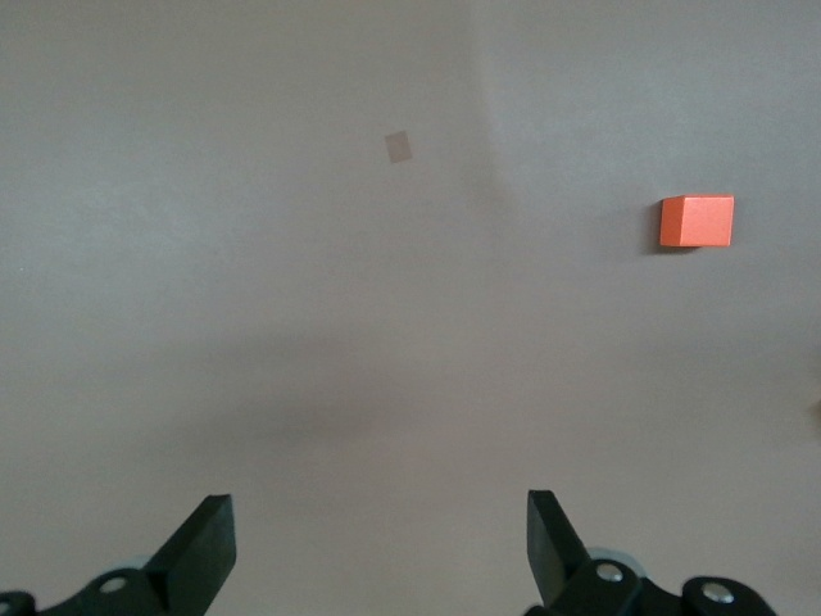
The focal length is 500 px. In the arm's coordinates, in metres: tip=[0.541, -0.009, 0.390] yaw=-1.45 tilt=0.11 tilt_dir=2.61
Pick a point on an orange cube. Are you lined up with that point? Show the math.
Orange cube: pixel (694, 218)
Going straight down, the gripper lands at: (428, 307)
Error right in the picture ≈ 0.261 m
Error up in the picture ≈ 0.092 m
Picture right, in the arm's axes = (cos(yaw), sin(yaw)) = (cos(-1.45), sin(-1.45)) = (0.121, -0.993)
Picture up, in the arm's axes = (-sin(yaw), cos(yaw)) = (0.993, 0.121)
Move = error right · picture right + error up · picture up = 0.261 · (0.121, -0.993) + 0.092 · (0.993, 0.121) = (0.123, -0.248) m
Goal = tip + move = (0.541, -0.009) + (0.123, -0.248) = (0.664, -0.257) m
Distance to move = √(0.123² + (-0.248)²) = 0.277 m
Lined up (within 0.02 m)? 0.277 ≥ 0.02, so no
